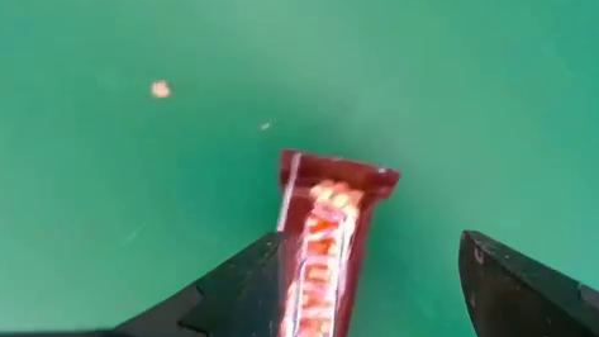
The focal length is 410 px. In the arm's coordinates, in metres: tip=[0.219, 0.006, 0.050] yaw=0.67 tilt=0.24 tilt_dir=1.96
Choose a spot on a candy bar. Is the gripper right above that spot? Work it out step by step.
Candy bar: at (319, 271)
Spot straight below the gripper: (359, 221)
Offset right in the picture: about -0.014 m
Offset up in the picture: about -0.018 m
Picture right, in the arm's axes = (cos(yaw), sin(yaw)) = (cos(0.67), sin(0.67)) = (0.784, 0.621)
Picture up, in the arm's axes = (-sin(yaw), cos(yaw)) = (-0.621, 0.784)
Move = offset right * picture right + offset up * picture up = -0.014 * (0.784, 0.621) + (-0.018) * (-0.621, 0.784) = (0.000, -0.023) m
Goal = tip + move = (0.219, 0.006) + (0.000, -0.023) = (0.219, -0.017) m
Distance to move = sqrt(0.000^2 + (-0.023)^2) = 0.023 m
Lined up (within 0.02 m)? 0.023 >= 0.02, so no
